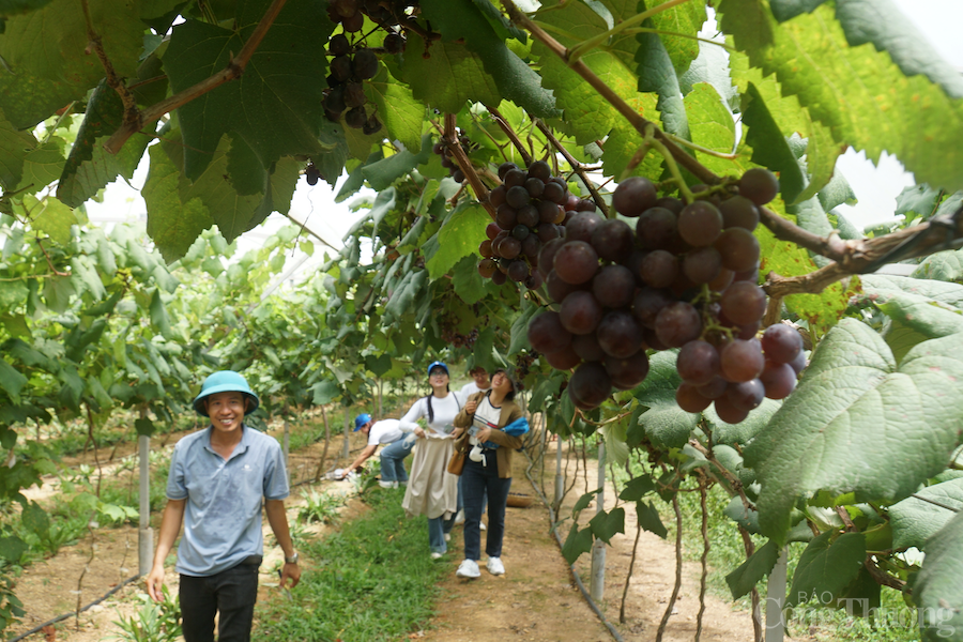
Input: Please work out how wide the blue polo shirt at (224,499) is. I need it in cm. A rough figure will do. Just the number.
Output: 58
Input: How wide should I open the fingers to get around the blue bucket hat at (225,386)? I need it in cm. A rough figure will do. Just the number.
Output: 26
Input: I want to know how far the blue polo shirt at (224,499) is from the camera. I need it in cm. A rough figure will do. Just the number.
Output: 397
